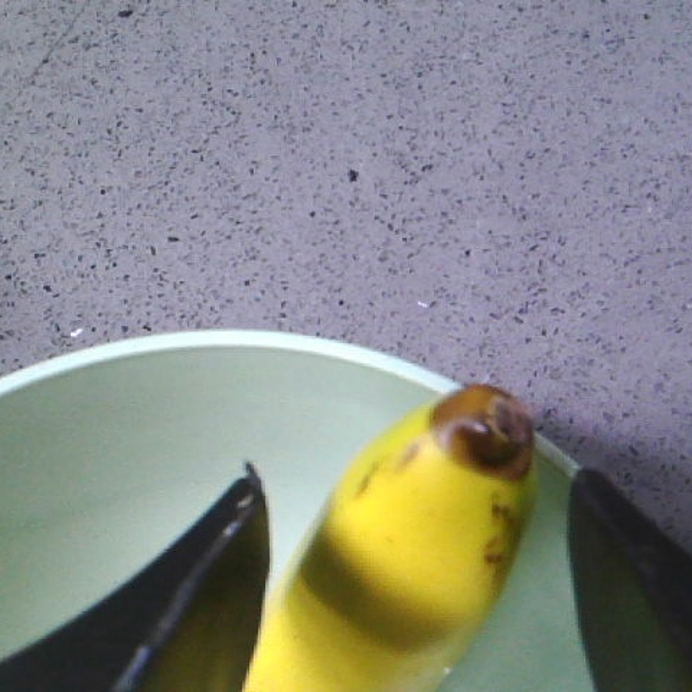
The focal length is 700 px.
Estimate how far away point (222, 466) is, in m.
0.174
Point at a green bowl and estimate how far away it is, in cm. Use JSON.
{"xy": [87, 457], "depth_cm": 16.4}
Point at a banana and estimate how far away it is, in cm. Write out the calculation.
Pixel: (395, 580)
Endpoints: (323, 510), (488, 610)
Size in the image = √((488 − 323)² + (610 − 510)²) = 193 px
Real size ≈ 3.3 cm
Distance = focal length × real size ÷ size in the image = 700 × 3.3 ÷ 193 = 12.0 cm
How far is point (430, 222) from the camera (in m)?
0.263
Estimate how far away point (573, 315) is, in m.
0.248
